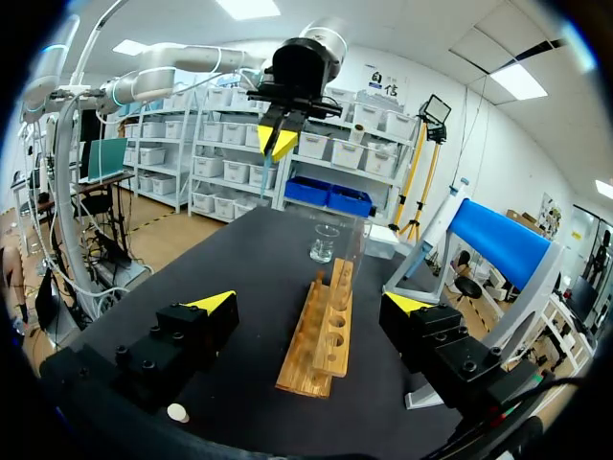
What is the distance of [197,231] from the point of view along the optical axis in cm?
199.1

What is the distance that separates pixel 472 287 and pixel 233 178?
104.15 inches

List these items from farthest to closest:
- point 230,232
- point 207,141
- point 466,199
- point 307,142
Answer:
1. point 207,141
2. point 307,142
3. point 230,232
4. point 466,199

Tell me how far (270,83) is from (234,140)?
1990 mm

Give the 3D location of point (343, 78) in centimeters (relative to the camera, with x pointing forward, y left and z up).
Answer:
(196.7, -39.9, 177.8)

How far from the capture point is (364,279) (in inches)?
18.96

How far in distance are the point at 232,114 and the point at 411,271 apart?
8.995 feet

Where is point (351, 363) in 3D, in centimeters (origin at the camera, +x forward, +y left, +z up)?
(24.7, -6.2, -20.9)

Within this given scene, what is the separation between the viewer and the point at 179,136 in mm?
2007

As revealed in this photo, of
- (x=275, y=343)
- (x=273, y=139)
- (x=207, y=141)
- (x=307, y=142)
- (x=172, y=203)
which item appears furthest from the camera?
(x=172, y=203)

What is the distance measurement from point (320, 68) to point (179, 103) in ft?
9.02

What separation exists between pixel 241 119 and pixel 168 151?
1.48 m

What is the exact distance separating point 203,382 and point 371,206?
1.84 metres

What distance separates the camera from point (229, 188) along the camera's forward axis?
2.44m

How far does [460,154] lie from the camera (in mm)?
1949

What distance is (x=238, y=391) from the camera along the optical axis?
6.77 inches

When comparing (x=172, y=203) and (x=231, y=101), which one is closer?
(x=231, y=101)

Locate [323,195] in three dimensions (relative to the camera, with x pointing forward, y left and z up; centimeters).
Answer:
(188.6, -11.9, 27.7)

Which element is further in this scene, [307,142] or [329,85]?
[329,85]

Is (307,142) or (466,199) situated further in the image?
(307,142)

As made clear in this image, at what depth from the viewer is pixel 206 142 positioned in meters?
1.95

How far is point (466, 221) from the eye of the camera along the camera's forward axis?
0.888 feet

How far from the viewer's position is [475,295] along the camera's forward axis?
3.945 ft
